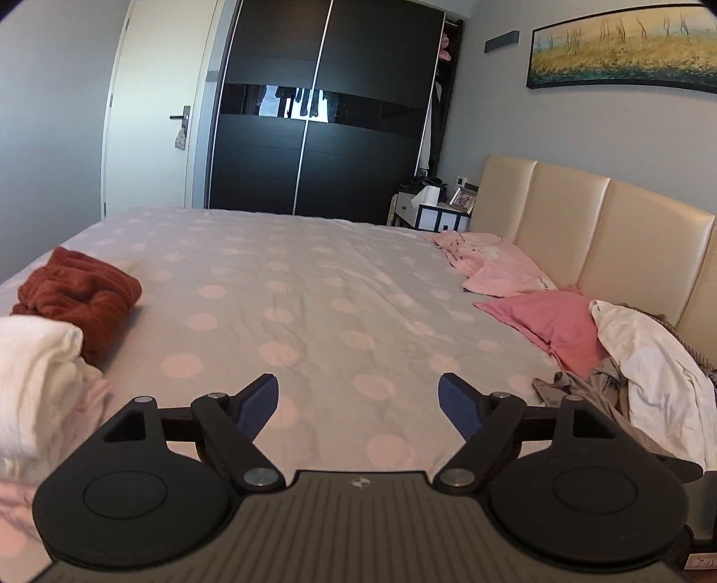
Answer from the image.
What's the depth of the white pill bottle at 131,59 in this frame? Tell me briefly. I don't see a white pill bottle.
Give the depth of point 254,374 relative to the camera. Tell me briefly. 54 centimeters.
Could you tell me how far apart point 377,54 and the beige headboard at 605,242 really are? Tell me briefly. approx 218 centimeters
Any idea how far the black wardrobe at 323,116 is from point 192,398? Tell me briefly. ~241 centimeters
What's the 3D distance point 226,40 to point 139,188? Tell me briefly. Somewhere around 136 centimeters.
